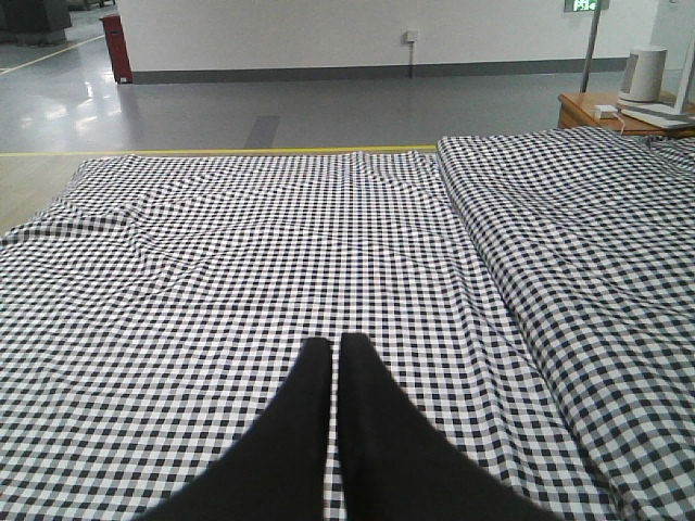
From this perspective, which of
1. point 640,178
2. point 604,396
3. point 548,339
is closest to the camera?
point 604,396

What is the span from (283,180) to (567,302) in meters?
0.803

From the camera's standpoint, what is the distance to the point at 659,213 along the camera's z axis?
3.168 feet

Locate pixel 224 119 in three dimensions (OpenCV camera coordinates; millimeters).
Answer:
(-739, -806, 3653)

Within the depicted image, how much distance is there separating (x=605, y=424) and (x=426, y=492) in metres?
0.620

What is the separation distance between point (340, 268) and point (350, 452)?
2.947ft

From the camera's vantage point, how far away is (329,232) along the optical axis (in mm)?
1115

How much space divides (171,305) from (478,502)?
2.939 feet

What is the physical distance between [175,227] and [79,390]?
47.9 centimetres

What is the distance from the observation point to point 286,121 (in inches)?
141.27

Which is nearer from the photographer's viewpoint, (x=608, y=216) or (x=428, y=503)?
(x=428, y=503)

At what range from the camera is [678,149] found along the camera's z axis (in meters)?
1.359

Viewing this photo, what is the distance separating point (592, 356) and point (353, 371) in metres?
0.649

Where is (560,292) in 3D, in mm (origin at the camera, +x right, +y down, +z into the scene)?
(324, 76, 775)

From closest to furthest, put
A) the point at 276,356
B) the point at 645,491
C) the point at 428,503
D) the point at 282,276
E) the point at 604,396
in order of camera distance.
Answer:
the point at 428,503, the point at 645,491, the point at 604,396, the point at 276,356, the point at 282,276

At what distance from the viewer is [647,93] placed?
6.018 feet

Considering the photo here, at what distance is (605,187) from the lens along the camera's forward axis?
1088mm

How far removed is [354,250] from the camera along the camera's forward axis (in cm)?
105.2

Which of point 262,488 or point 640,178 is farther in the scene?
point 640,178

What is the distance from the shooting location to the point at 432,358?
771 millimetres

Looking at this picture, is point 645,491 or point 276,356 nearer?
point 645,491

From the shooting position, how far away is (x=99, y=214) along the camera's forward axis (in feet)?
3.976

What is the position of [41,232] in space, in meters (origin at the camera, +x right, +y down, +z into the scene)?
(-0.620, -0.014, 1.159)
